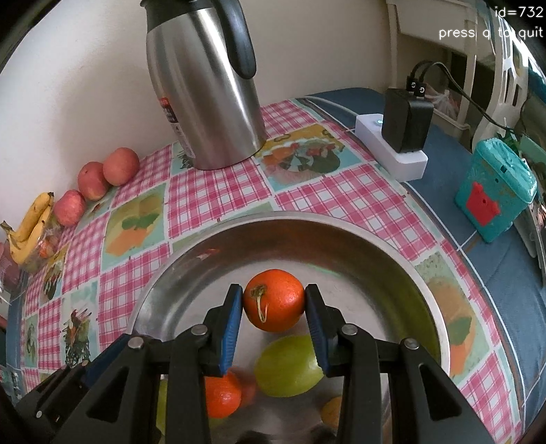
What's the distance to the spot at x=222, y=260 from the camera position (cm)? That's 17 cm.
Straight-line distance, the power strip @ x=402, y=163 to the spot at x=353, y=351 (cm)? 20 cm or so.
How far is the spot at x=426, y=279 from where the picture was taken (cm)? 14 cm or so.
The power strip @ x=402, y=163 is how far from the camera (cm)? Depth: 19 cm.
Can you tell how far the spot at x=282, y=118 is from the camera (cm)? Estimated at 33 cm.
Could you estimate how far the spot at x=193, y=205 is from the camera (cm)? The camera is 24 cm from the spot at x=193, y=205.
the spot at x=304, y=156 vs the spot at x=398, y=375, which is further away It's the spot at x=304, y=156.
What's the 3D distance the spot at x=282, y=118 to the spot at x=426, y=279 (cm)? Estimated: 32 cm.
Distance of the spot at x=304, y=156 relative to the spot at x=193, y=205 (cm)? Roughly 15 cm.
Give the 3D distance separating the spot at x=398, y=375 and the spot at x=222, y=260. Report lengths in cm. About 15 cm apart.
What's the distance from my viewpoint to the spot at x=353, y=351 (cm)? Its depth is about 6 cm.
